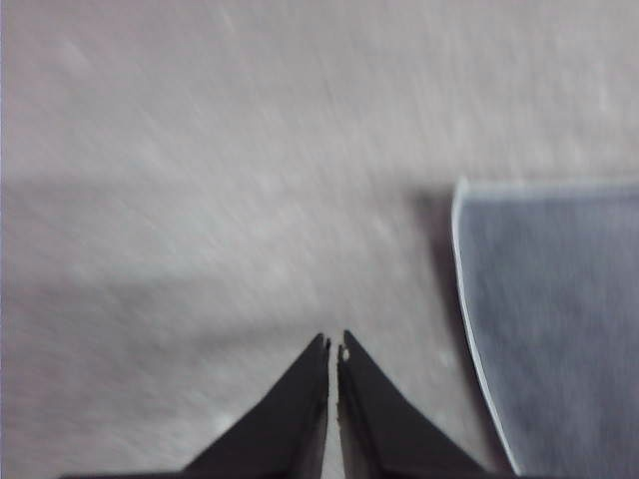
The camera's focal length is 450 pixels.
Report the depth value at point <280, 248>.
About 26.6 centimetres.

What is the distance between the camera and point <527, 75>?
About 40.4 centimetres.

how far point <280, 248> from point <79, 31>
About 19.1 centimetres.

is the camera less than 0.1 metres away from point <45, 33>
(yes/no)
No.

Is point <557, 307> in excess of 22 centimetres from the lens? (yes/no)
Yes.

